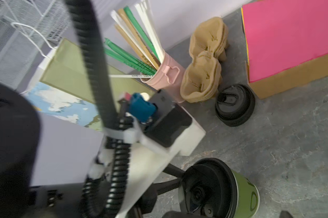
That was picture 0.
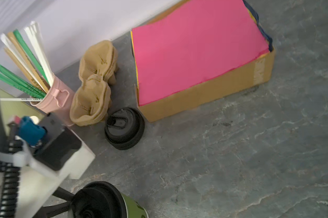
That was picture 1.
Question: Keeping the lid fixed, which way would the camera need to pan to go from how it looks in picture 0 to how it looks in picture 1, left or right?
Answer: right

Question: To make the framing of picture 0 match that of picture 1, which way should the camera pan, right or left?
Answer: right

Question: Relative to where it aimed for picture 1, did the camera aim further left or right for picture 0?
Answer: left

